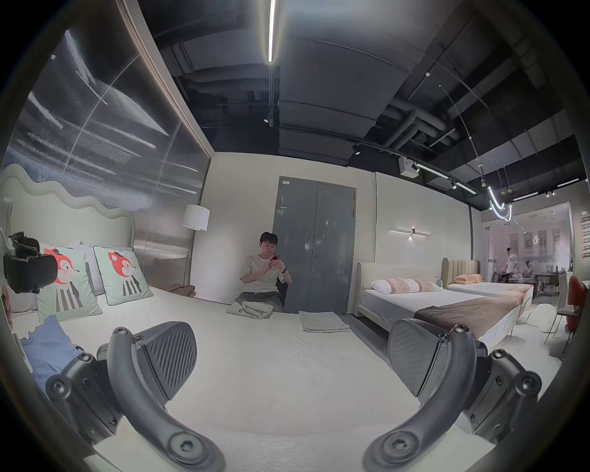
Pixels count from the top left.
Prompt: From the camera's point of view, is the spot at 376,130 more than 1.5 m away? (yes/no)
Response: Yes

Prompt: Where along the depth axis is the spot at 285,222, counting from the camera?
Response: Around 2.94 m.

Prompt: What distance separates the spot at 316,295 from the camera?
Response: It's 2.86 m away.

Prompt: Give the range difference of the spot at 312,159 relative to the spot at 415,301.
Response: Roughly 1.30 m.

